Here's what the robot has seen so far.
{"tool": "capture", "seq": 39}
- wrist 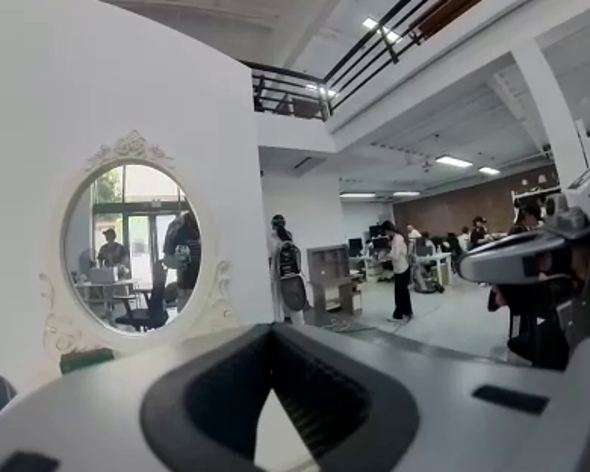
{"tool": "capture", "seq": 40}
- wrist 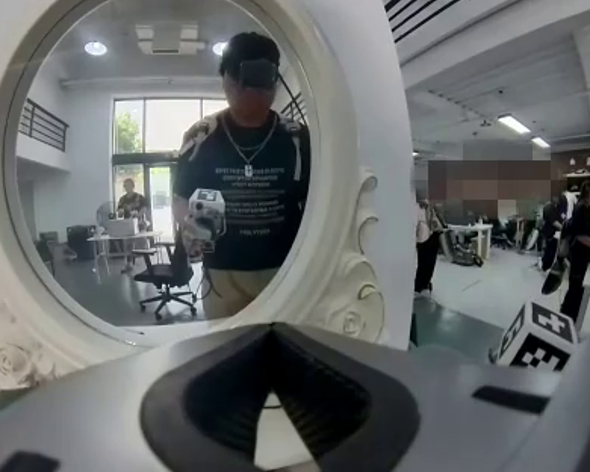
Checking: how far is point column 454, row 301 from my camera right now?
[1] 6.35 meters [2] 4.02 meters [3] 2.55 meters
3
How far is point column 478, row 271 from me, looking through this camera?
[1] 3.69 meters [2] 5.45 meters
1
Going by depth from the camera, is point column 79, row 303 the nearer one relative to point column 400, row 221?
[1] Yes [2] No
1
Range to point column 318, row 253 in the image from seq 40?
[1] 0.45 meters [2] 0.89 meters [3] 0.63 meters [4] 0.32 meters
4
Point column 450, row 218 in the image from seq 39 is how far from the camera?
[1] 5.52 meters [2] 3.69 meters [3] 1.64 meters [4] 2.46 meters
1
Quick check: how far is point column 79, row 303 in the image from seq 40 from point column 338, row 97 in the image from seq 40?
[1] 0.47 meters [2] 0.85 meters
1
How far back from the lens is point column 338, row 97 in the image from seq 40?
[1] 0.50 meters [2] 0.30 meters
2
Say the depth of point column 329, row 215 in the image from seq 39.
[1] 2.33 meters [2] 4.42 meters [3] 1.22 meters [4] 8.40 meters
2
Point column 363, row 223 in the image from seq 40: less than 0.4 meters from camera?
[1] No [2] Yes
2
